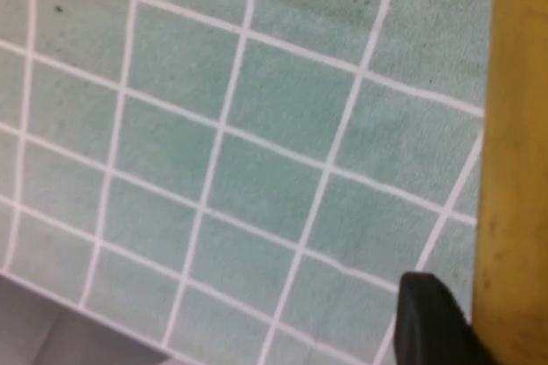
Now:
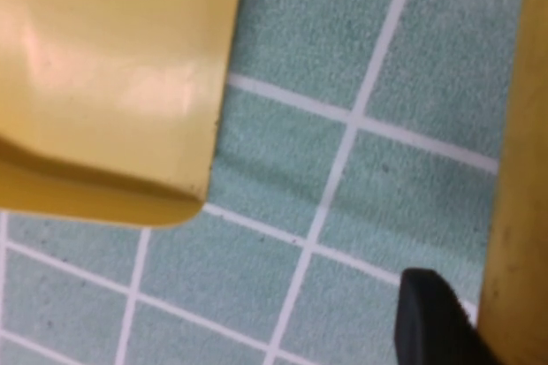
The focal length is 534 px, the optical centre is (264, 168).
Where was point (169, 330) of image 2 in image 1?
[148, 118]
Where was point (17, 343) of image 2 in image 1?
[37, 145]
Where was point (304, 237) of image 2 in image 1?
[240, 25]
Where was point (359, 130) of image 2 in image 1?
out of view
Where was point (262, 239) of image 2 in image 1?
[212, 30]
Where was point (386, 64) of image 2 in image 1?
out of view
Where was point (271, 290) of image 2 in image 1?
[219, 73]
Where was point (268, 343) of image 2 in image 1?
[219, 121]
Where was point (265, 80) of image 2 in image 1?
out of view
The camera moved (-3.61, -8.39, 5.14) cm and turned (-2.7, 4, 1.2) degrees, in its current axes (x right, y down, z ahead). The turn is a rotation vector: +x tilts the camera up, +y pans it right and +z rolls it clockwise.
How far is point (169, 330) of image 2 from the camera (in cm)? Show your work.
Match in image 1: (148, 118)
Lens distortion: small
Without the rotation = (148, 118) rotated by (2.7, -4, -1.2) degrees = (106, 94)
Shift in y = 94 − 330 = -236 px
Pixels from centre = 94 − 168 = -74 px
Depth = (focal length × move down − pixels from centre × move ahead) ÷ shift = (534 × (-8.39) − (-74) × 5.14) ÷ (-236) = (-4480.26 − (-380.36)) ÷ (-236) = -4099.9 ÷ (-236) = 17.4 cm
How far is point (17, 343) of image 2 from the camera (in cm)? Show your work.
Match in image 1: (37, 145)
Lens distortion: small
Without the rotation = (37, 145) rotated by (2.7, -4, -1.2) degrees = (-10, 124)
Shift in y = 124 − 343 = -219 px
Pixels from centre = 124 − 168 = -44 px
Depth = (focal length × move down − pixels from centre × move ahead) ÷ shift = (534 × (-8.39) − (-44) × 5.14) ÷ (-219) = (-4480.26 − (-226.16)) ÷ (-219) = -4254.1 ÷ (-219) = 19.4 cm
